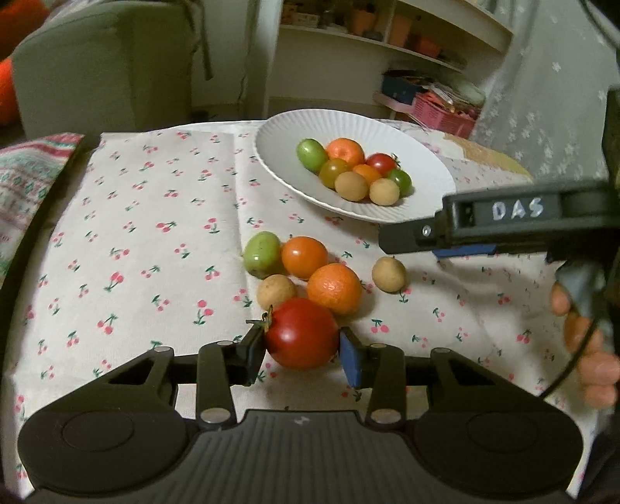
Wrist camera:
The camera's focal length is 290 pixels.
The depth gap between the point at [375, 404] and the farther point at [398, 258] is 17.7 centimeters.
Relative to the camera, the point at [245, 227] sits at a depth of 23.7 centimeters.
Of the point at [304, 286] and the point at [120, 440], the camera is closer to the point at [120, 440].
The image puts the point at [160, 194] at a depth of 25.0 centimeters.
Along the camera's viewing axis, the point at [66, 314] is 15.8 centimeters out.
